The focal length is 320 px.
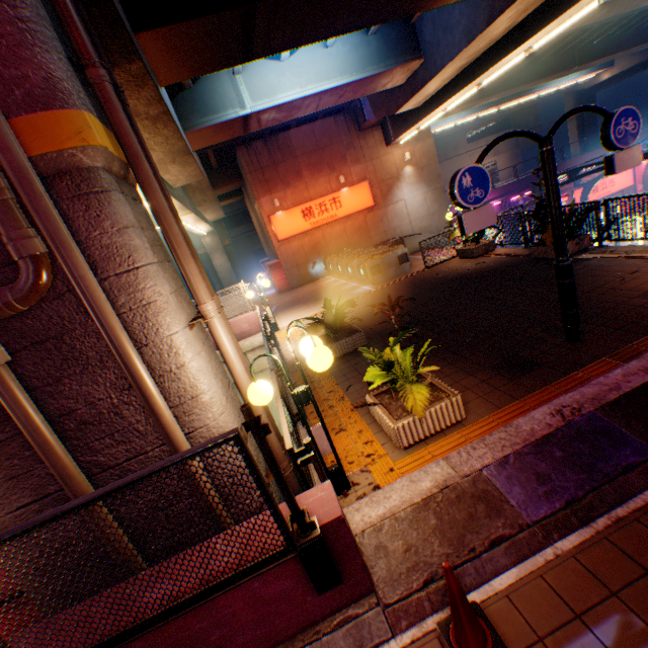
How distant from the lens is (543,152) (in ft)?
15.0

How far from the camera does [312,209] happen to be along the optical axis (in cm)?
2016

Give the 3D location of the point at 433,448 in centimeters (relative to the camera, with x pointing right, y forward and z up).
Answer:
(145, 428, -164)

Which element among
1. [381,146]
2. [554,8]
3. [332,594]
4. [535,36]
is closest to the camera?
[332,594]

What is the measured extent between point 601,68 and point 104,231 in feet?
161

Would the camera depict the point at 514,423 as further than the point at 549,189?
No

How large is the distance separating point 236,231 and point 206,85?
32403 mm

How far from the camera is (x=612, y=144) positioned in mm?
4754

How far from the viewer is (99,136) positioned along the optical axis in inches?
127

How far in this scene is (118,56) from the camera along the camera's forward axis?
5.47 meters

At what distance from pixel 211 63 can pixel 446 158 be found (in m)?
47.9

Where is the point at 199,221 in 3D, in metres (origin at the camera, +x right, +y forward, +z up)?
(-8.46, 22.11, 7.01)

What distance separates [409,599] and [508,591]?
840 mm

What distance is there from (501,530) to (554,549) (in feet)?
1.37

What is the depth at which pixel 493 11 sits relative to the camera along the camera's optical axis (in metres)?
9.41

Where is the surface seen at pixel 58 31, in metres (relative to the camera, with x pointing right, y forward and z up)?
(-2.67, 3.25, 2.93)

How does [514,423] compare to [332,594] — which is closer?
[332,594]

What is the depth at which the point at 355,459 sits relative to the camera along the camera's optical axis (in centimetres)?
459

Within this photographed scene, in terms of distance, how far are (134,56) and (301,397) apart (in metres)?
6.49

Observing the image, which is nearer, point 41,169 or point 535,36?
point 41,169

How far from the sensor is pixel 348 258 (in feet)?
56.0

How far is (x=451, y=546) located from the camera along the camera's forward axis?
3150 mm

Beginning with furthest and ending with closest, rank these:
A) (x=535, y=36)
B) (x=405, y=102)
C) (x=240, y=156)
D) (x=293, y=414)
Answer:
(x=240, y=156) → (x=405, y=102) → (x=535, y=36) → (x=293, y=414)
